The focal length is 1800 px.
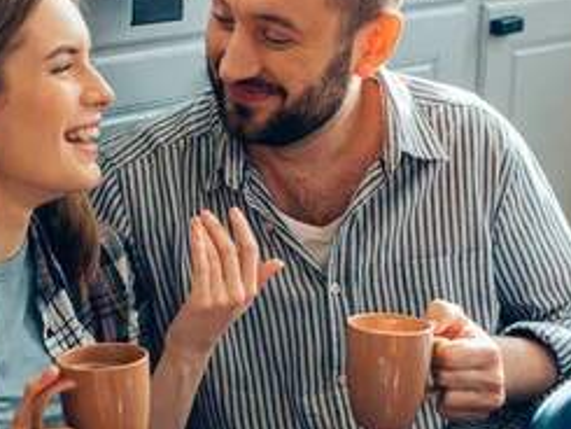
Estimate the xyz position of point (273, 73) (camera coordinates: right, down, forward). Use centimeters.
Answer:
(-1, -13, 170)

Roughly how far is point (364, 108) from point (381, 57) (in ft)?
0.21

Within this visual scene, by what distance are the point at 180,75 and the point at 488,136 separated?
1.14ft

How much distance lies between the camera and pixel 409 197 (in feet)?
5.96

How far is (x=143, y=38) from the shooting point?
6.26ft

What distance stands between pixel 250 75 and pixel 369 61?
0.16 m

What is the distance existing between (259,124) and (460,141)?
0.25 metres

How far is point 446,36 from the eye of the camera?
235 cm

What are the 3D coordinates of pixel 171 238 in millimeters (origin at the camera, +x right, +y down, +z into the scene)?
(-112, 24, 1778)

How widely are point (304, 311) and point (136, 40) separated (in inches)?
13.7

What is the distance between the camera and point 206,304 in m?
1.56

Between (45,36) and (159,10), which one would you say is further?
(159,10)

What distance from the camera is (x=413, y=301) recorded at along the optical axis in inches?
72.0

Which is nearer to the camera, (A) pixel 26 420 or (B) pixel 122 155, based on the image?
(A) pixel 26 420

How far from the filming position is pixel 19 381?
159 cm

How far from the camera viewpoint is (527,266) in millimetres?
1865

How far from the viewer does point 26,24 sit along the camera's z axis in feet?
5.09

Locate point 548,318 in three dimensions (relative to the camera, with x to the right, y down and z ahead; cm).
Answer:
(27, 11, 186)

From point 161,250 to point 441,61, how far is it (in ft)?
2.30

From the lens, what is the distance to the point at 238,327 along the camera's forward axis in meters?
1.80

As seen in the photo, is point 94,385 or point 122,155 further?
point 122,155
